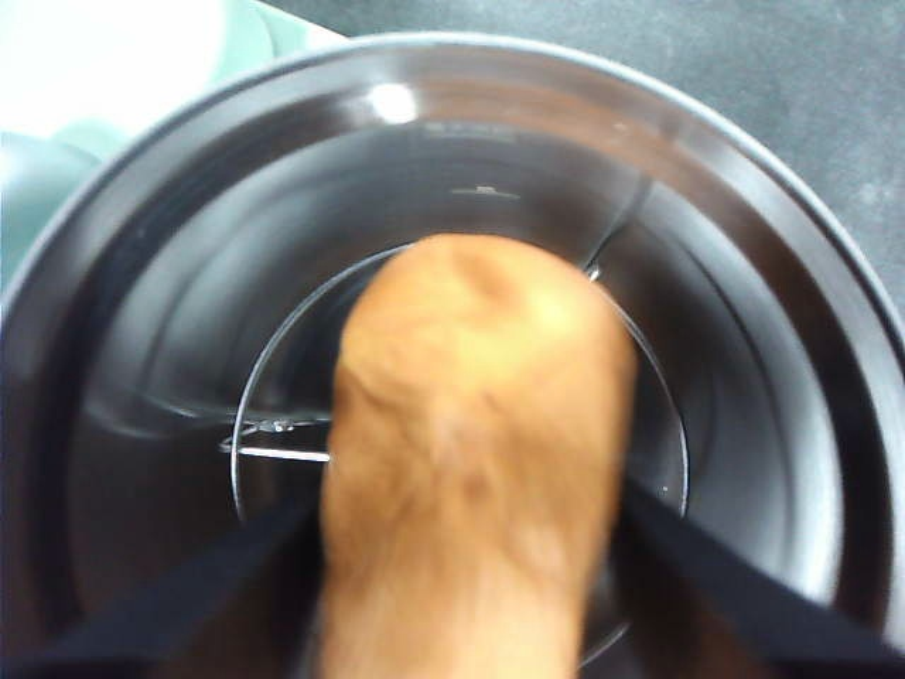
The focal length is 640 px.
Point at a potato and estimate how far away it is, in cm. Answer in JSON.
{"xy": [474, 453], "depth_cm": 8.6}
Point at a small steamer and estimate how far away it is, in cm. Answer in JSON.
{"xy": [792, 355], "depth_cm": 10.7}
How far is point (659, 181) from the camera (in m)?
0.113
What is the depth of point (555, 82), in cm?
10.6
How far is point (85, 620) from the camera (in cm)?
10.9
